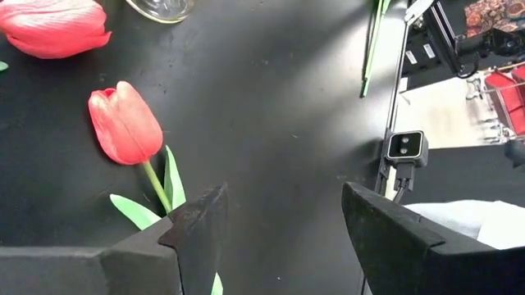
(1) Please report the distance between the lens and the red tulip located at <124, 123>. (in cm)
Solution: 15.6 cm
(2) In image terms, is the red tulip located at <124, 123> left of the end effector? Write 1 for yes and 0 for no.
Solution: 1
